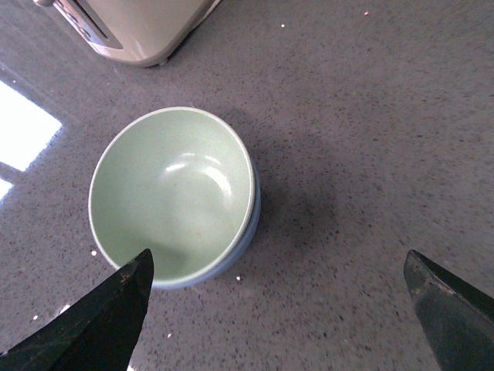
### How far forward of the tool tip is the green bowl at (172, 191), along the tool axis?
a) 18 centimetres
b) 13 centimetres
a

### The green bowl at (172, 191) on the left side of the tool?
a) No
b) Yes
b

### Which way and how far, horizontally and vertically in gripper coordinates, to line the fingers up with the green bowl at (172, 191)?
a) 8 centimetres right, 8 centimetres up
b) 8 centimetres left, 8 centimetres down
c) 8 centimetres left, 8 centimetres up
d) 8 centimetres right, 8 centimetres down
b

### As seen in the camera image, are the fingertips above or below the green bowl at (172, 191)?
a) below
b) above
a

